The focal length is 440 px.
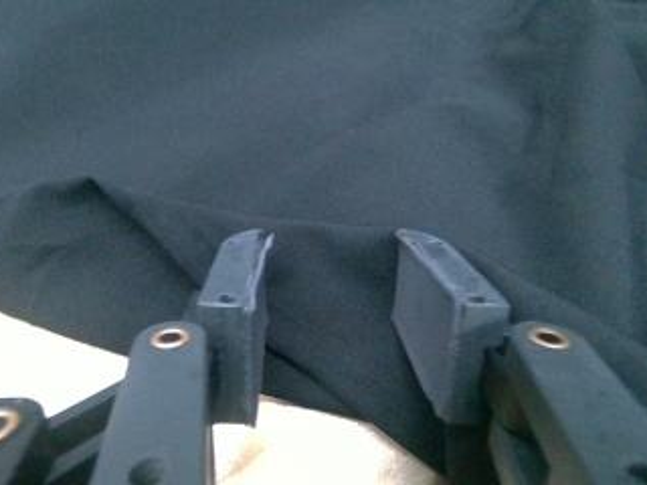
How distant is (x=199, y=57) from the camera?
0.151 m

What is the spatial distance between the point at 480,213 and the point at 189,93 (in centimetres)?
9.8

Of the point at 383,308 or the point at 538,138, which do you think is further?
the point at 538,138

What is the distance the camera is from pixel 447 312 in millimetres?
77

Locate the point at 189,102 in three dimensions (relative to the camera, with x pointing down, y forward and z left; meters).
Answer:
(-0.046, 0.139, 0.044)

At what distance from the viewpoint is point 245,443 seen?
9.0cm

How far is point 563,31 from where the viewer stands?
16.7 cm

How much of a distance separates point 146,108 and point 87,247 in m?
0.057

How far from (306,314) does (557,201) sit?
0.076m

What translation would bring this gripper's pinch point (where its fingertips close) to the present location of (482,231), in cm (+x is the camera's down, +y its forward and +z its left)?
(-1.0, 0.5, -4.2)

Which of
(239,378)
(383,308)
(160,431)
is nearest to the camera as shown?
(160,431)

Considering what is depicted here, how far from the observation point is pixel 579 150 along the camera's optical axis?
5.16 inches

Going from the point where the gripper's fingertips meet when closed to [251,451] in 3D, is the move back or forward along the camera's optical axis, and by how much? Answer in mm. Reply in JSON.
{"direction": "back", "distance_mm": 24}

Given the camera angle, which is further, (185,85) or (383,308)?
(185,85)

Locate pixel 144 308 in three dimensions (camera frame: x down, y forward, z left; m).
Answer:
(0.015, 0.097, 0.041)

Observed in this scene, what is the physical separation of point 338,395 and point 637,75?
0.151m

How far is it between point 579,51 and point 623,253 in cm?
8.4

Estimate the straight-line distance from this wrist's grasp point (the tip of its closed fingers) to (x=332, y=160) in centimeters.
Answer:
3.4

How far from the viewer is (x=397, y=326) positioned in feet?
0.322

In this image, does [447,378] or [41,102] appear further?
[41,102]

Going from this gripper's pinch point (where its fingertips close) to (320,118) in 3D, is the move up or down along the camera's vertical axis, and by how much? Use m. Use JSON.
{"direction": "up", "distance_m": 0.046}

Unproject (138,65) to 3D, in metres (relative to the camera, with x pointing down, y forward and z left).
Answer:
(-0.062, 0.148, 0.065)

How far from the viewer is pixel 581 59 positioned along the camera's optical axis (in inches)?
6.14

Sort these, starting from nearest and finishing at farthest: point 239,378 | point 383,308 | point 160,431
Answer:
point 160,431 → point 239,378 → point 383,308

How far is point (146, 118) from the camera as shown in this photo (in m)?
0.135

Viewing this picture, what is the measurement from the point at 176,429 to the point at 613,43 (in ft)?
0.607

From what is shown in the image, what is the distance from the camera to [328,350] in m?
0.096
